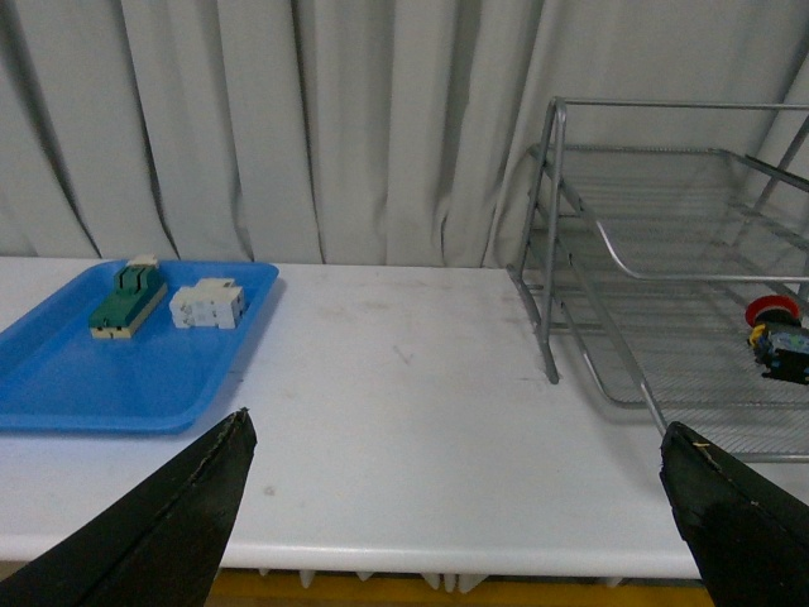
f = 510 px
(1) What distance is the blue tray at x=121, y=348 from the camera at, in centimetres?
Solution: 57.1 centimetres
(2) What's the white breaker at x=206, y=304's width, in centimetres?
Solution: 8.6 centimetres
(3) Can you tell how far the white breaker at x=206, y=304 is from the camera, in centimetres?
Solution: 59.6 centimetres
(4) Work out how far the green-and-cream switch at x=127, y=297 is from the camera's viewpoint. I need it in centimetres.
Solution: 61.5 centimetres
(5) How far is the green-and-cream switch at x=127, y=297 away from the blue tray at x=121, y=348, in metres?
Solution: 0.076 metres
